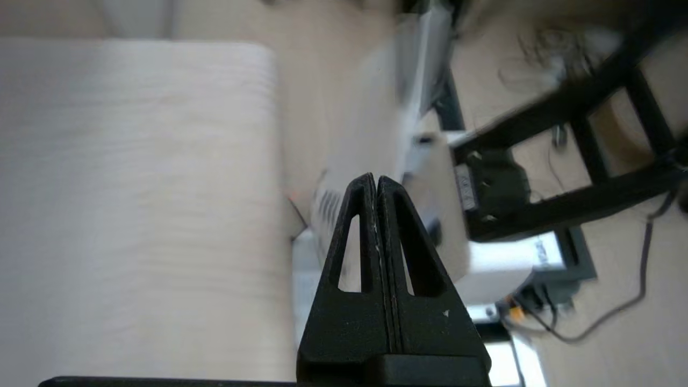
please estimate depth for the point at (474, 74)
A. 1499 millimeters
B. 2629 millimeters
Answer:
A.
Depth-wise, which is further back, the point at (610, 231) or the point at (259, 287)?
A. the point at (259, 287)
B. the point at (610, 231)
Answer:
B.
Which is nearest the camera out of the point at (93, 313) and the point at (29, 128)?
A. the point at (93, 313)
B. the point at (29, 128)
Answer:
A.
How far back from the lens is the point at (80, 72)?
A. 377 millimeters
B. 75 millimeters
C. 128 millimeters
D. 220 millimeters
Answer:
A.
